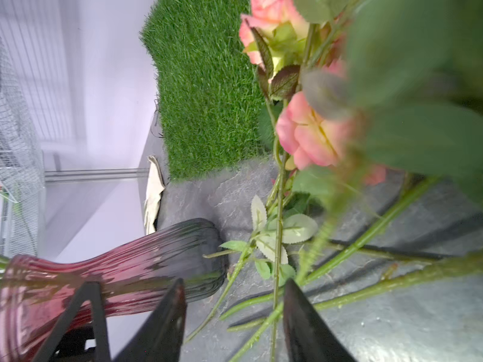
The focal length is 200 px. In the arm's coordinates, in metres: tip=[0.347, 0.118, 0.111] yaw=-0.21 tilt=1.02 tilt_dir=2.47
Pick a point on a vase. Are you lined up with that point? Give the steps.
Vase: at (128, 266)
Where the gripper would land if lowered straight down: (343, 245)
Gap right in the image: about -0.189 m
Gap up in the image: about -0.061 m
Image right, in the arm's axes = (cos(yaw), sin(yaw)) = (cos(-0.21), sin(-0.21)) = (0.978, -0.208)
Image up, in the arm's axes = (-sin(yaw), cos(yaw)) = (0.208, 0.978)
Move = gap right * image right + gap up * image up = -0.189 * (0.978, -0.208) + (-0.061) * (0.208, 0.978) = (-0.198, -0.020) m
Target = tip + move = (0.347, 0.118) + (-0.198, -0.020) = (0.149, 0.098) m
Distance to move = sqrt((-0.198)^2 + (-0.020)^2) = 0.199 m
Lined up (within 0.02 m)? 0.199 >= 0.02, so no
